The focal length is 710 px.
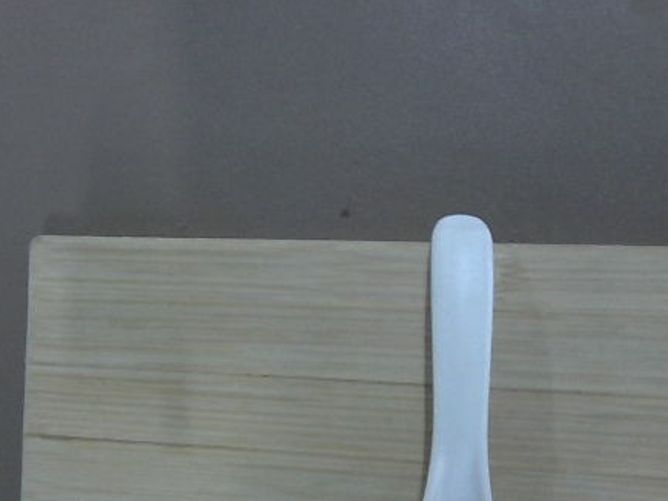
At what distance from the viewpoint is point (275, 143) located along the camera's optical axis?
234 mm

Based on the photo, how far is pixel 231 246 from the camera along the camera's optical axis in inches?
8.50

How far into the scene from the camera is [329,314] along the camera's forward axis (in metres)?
0.212

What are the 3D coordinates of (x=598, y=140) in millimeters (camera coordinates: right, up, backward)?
(81, 34, -224)

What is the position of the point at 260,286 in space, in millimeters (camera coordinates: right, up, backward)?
(-22, -11, -214)

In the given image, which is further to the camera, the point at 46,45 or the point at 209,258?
the point at 46,45

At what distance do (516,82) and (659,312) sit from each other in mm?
81

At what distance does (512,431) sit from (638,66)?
11.7 cm

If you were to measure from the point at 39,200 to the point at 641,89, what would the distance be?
0.199 meters

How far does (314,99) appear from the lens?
0.233 meters

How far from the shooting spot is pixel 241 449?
0.213 metres

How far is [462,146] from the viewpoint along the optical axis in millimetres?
228

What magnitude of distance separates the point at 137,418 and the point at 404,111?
0.421ft

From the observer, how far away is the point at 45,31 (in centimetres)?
24.4

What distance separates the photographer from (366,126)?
0.231 meters

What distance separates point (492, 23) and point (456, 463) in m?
0.135

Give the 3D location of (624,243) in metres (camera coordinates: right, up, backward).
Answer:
(0.088, 0.002, -0.222)

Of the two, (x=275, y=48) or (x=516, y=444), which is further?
(x=275, y=48)

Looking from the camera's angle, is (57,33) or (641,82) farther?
(57,33)

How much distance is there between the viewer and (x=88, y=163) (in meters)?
0.240

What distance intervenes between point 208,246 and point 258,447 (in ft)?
0.206
